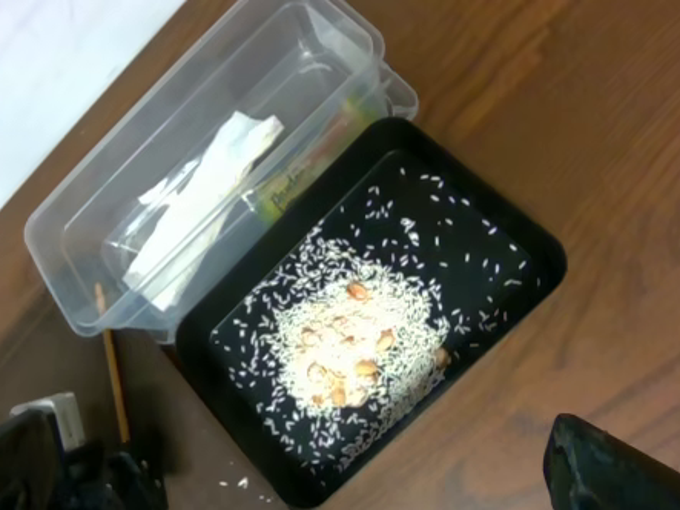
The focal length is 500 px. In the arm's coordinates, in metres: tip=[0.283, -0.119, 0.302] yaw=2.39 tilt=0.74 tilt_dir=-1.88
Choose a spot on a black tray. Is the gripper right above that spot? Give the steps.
Black tray: at (392, 155)
Where the gripper would land: (445, 409)
Gap right in the picture ≈ -0.030 m
Gap up in the picture ≈ 0.210 m
Picture right, in the arm's axes = (cos(yaw), sin(yaw)) = (cos(2.39), sin(2.39)) = (-0.731, 0.683)
Picture up, in the arm's axes = (-sin(yaw), cos(yaw)) = (-0.683, -0.731)
Move = gap right × picture right + gap up × picture up = -0.030 × (-0.731, 0.683) + 0.210 × (-0.683, -0.731) = (-0.121, -0.174) m
Target = tip + move = (0.283, -0.119) + (-0.121, -0.174) = (0.162, -0.293) m
Distance to move = √((-0.121)² + (-0.174)²) = 0.212 m
Lined up (within 0.02 m)? 0.212 ≥ 0.02, so no
